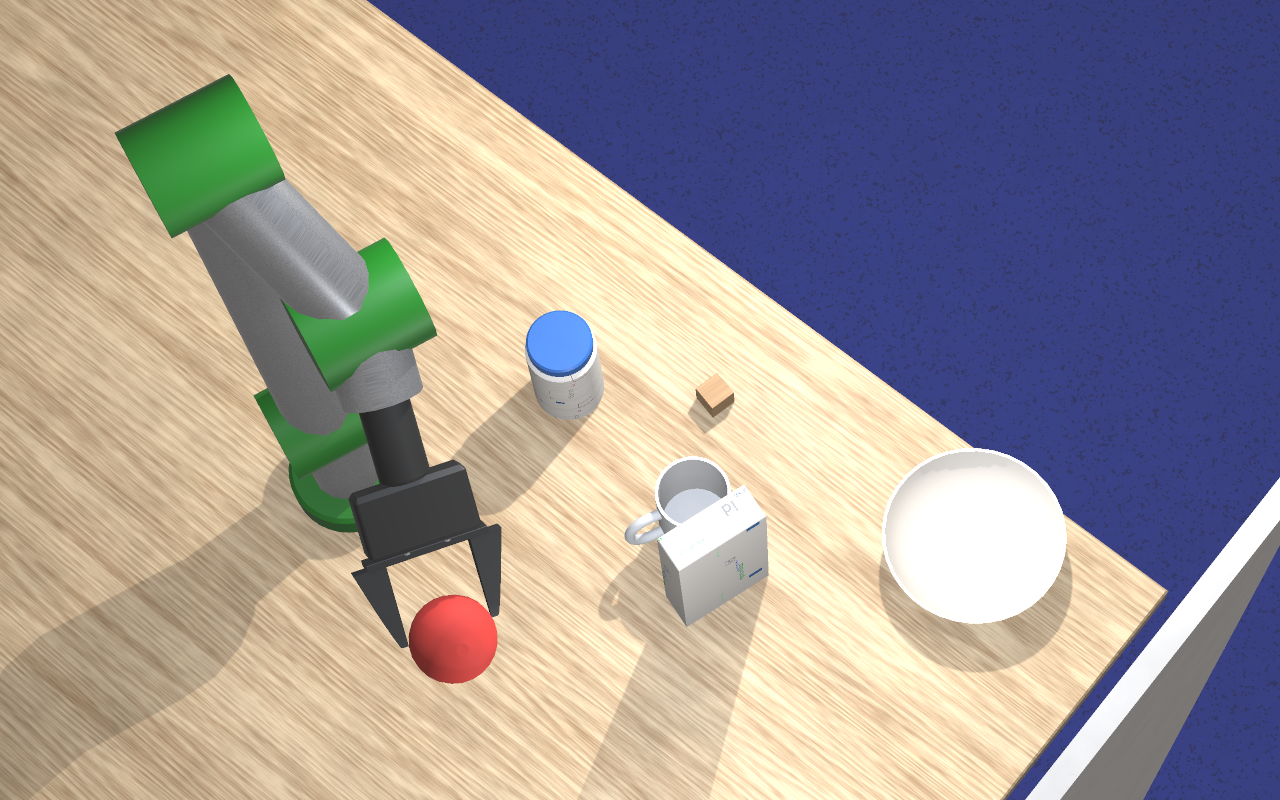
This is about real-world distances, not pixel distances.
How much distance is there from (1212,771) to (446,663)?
55.94 inches

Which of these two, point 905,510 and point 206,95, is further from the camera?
point 905,510

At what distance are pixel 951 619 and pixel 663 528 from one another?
11.03 inches

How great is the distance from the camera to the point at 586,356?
101.70 inches

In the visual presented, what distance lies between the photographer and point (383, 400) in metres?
2.16

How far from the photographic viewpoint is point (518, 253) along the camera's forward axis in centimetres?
276.2

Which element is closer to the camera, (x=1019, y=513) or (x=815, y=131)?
(x=1019, y=513)

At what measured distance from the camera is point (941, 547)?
262.9 cm

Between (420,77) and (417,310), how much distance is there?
2.423ft

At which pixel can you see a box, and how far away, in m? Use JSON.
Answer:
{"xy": [714, 555], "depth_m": 2.472}

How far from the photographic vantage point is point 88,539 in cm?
268.3

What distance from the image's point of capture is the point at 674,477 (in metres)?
2.61

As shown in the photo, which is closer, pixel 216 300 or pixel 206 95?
pixel 206 95

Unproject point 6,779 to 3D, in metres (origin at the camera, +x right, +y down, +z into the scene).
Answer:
(-0.591, 0.354, 2.605)

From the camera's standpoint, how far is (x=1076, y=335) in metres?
3.54

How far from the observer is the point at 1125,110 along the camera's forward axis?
11.954 ft

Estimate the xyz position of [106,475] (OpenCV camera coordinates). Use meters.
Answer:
(-0.517, 0.073, 2.704)

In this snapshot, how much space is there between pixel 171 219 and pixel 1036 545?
3.180ft

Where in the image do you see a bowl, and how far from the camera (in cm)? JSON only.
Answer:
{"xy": [974, 535], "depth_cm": 263.2}
